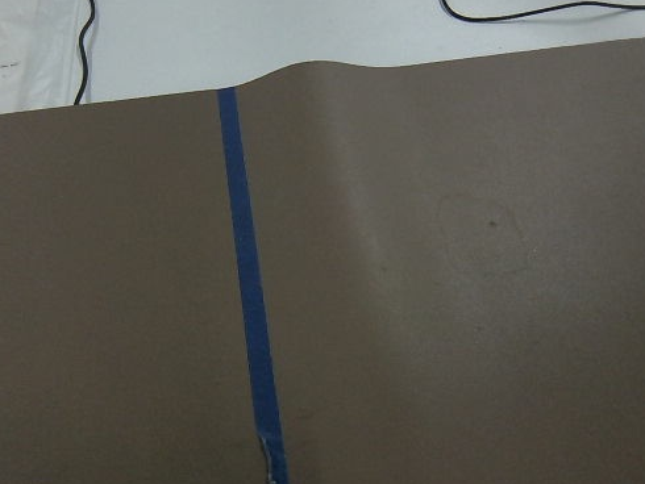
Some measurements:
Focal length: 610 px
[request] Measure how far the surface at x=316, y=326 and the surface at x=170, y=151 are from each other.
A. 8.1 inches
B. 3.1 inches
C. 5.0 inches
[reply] C.
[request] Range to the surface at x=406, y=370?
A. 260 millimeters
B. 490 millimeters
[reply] A.
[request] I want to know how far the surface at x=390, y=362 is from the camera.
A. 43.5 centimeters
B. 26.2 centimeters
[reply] B.
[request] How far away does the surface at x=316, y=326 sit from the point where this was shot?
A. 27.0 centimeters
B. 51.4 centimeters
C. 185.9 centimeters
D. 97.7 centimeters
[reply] A.
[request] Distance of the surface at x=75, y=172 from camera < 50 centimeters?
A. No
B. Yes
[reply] B.
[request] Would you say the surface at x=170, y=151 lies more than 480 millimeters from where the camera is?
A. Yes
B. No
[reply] B.
